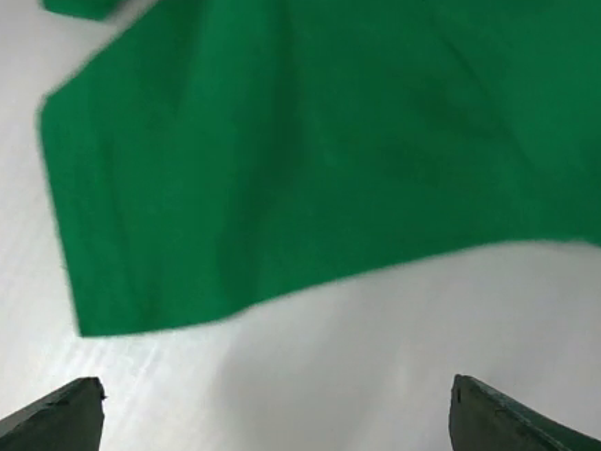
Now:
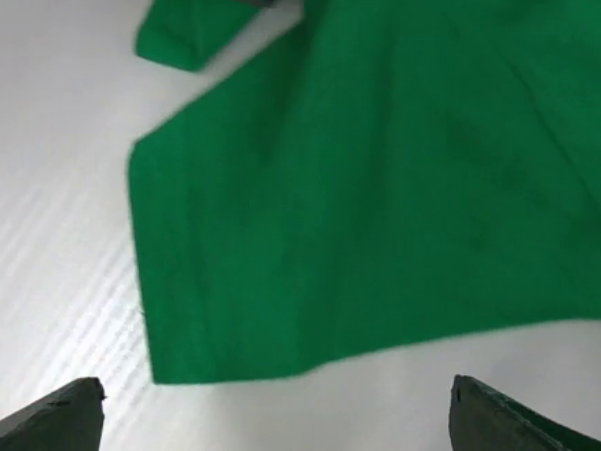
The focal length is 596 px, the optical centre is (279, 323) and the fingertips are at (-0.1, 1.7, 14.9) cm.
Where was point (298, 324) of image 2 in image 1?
[218, 265]
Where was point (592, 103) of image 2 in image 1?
[493, 14]
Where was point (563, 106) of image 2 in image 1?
[464, 19]
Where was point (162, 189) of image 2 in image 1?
[74, 140]
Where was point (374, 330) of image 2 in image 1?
[298, 268]
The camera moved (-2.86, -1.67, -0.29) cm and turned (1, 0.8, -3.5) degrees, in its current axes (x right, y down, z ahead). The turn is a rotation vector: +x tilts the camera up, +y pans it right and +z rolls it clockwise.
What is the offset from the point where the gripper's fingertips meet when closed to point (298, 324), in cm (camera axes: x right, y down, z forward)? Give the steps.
Same point in image 1: (218, 265)
Lens distortion: small
With the camera's turn undone = (218, 265) rotated by (-1, -0.8, 3.5) degrees = (213, 272)
Parallax in x = 213 - 298 = -85 px
Pixels from centre = 213 - 279 = -66 px
Depth = (focal length * move right - pixels from centre * move ahead) / parallax = (596 * (-2.86) - (-66) * (-0.29)) / (-85) = (-1704.56 - 19.14) / (-85) = -1723.7 / (-85) = 20.3 cm
Right of the camera = (x - centre x) * depth / focal length = (298 - 279) * 20.3 / 596 = 0.6 cm
Down from the camera = (y - centre y) * depth / focal length = (324 - 323) * 20.3 / 596 = 0.0 cm
From the fingertips = (right, down, depth) - fingertips = (0.6, 0.0, 20.3) - (-0.1, 1.7, 14.9) = (0.7, -1.7, 5.4) cm
Would the fingertips close on that exact spot? no
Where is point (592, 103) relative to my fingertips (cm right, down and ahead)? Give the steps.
Same point in image 1: (493, 14)
Lens distortion: small
With the camera's turn undone = (493, 14) rotated by (-1, -0.8, 3.5) degrees = (500, 42)
Parallax in x = 500 - 592 = -92 px
Pixels from centre = 500 - 279 = 221 px
Depth = (focal length * move right - pixels from centre * move ahead) / parallax = (596 * (-2.86) - 221 * (-0.29)) / (-92) = (-1704.56 - (-64.09)) / (-92) = -1640.47 / (-92) = 17.8 cm
Right of the camera: about 9.5 cm
Down from the camera: about -6.6 cm
From the fingertips = (right, down, depth) - fingertips = (9.5, -6.6, 17.8) - (-0.1, 1.7, 14.9) = (9.6, -8.3, 2.9) cm
Would the fingertips close on that exact spot? no
